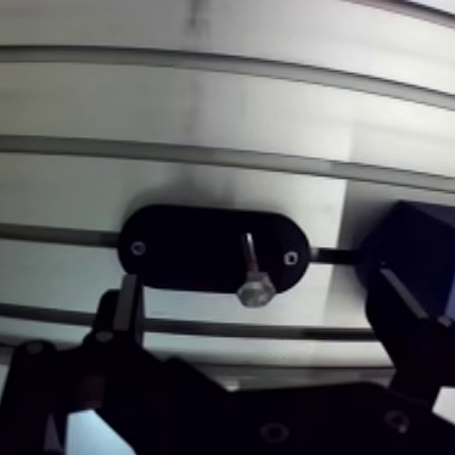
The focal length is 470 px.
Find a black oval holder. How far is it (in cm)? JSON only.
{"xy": [186, 250], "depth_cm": 23.8}
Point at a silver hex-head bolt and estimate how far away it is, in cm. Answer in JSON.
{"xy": [253, 270], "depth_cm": 21.7}
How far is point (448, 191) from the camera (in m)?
0.252
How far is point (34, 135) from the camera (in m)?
0.239
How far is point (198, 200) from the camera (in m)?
0.249
